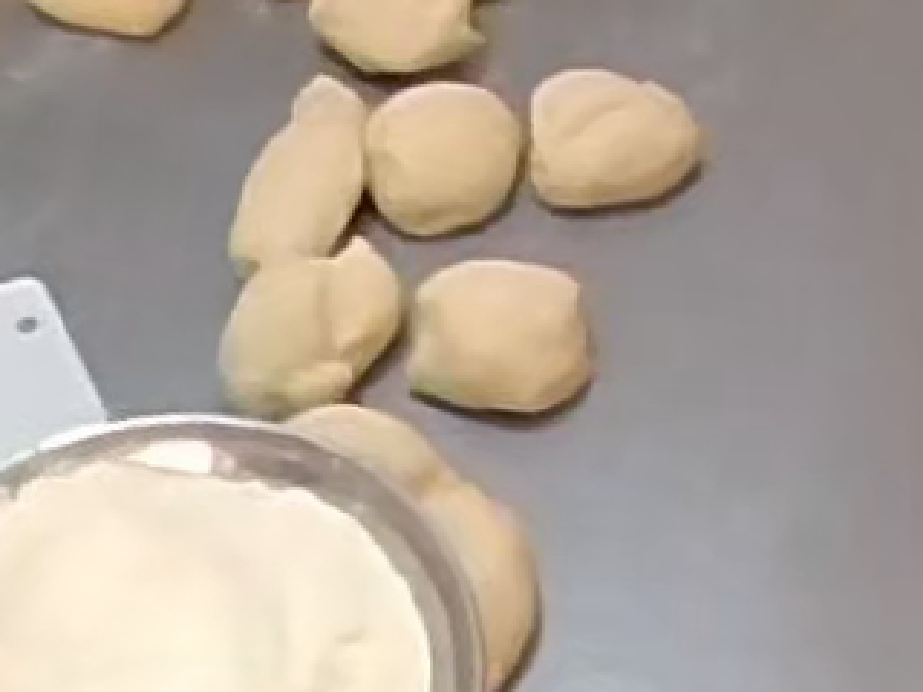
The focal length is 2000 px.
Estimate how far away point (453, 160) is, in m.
0.75
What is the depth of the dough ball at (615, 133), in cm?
76.3
